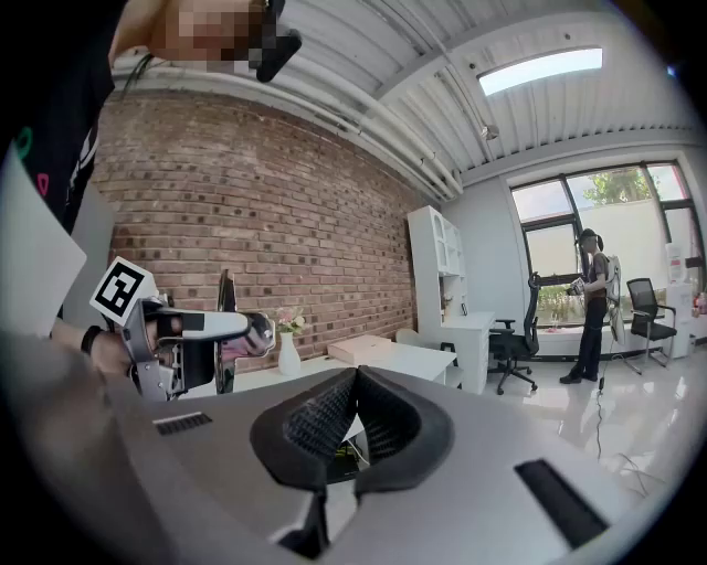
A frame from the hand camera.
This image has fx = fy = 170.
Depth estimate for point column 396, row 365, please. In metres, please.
0.782m
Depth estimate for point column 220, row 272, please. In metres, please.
0.686m
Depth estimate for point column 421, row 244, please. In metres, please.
1.592m
